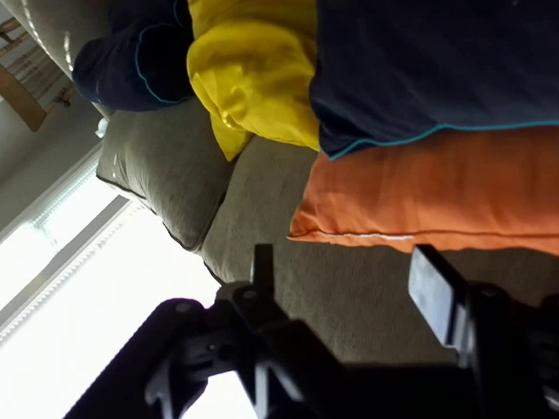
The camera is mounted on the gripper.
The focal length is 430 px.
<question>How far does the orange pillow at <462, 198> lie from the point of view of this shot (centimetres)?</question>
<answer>Roughly 28.4 centimetres from the viewpoint.</answer>
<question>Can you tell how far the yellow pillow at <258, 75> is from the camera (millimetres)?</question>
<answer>Roughly 541 millimetres from the viewpoint.</answer>
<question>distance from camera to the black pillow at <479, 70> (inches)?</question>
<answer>Somewhere near 8.5 inches.</answer>
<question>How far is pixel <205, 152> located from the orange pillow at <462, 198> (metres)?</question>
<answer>Approximately 0.643 metres.</answer>
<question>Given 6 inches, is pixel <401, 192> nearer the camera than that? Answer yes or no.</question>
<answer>no</answer>
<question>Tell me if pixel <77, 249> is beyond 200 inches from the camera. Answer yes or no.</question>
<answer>no</answer>
